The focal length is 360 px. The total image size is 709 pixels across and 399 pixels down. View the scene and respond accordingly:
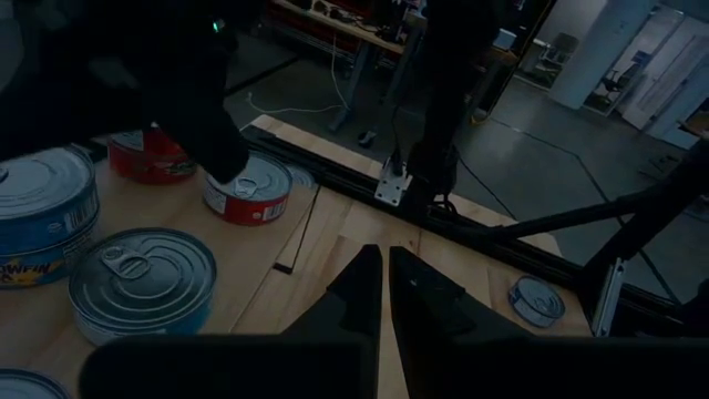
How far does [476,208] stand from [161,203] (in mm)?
678

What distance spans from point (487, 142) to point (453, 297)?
4.09 metres

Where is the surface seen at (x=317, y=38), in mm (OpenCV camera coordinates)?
(-402, -1673, 3629)

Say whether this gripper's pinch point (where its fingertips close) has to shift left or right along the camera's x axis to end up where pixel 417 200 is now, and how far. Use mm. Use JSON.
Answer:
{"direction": "right", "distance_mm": 106}

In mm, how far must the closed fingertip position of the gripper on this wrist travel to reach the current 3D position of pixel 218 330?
195

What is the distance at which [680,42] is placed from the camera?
4.71 m

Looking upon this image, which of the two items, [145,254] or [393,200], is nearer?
[145,254]

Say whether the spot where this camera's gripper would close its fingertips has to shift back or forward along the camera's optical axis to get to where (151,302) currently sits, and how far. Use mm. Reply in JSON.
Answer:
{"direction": "forward", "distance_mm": 114}

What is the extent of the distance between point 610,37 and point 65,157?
6167 millimetres

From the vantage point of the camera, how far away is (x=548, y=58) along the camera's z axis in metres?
5.28

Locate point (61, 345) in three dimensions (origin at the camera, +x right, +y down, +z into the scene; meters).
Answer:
(-0.179, 0.086, 0.214)

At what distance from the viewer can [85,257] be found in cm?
23.2

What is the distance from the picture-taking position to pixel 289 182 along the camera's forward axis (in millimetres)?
369

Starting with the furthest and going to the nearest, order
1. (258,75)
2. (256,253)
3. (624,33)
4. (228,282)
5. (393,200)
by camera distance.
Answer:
1. (624,33)
2. (258,75)
3. (393,200)
4. (256,253)
5. (228,282)

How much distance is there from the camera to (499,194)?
115.67 inches

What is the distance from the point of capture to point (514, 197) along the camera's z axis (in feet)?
9.76

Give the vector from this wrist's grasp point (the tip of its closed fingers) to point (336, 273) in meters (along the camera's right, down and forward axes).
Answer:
(-0.041, 0.086, 0.428)

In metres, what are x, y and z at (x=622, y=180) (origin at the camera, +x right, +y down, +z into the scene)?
(3.185, -0.274, 4.263)

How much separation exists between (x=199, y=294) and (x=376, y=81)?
3.78 m

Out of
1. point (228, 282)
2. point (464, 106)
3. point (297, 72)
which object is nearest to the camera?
point (228, 282)

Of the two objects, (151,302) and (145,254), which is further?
(145,254)

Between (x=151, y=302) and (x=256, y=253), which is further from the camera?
(x=256, y=253)

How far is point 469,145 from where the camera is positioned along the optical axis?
3.60 m

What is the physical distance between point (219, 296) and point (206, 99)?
0.17 m

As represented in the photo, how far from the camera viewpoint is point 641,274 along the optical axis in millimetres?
2743

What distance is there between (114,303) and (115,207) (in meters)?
0.13

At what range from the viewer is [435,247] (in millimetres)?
669
